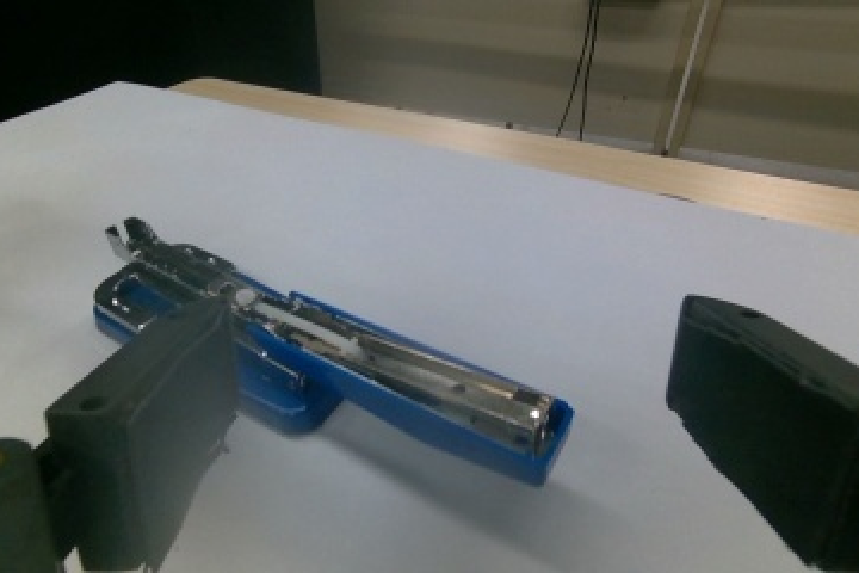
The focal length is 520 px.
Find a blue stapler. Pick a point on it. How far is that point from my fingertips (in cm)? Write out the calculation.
Where the fingertips would meet: pixel (448, 315), depth ~ 11.2 cm
Blue stapler: pixel (320, 359), depth ~ 17.5 cm
Forward = object depth - fingertip depth = 17.5 - 11.2 = 6.3 cm
Right of the fingertips ~ -3.8 cm
Down from the fingertips ~ 1.8 cm
Total distance = sqrt(forward**2 + right**2 + down**2) = sqrt(6.3**2 + (-3.8)**2 + 1.8**2) = 7.6 cm
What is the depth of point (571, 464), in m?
0.17
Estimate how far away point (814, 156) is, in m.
1.20
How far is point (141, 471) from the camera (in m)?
0.06
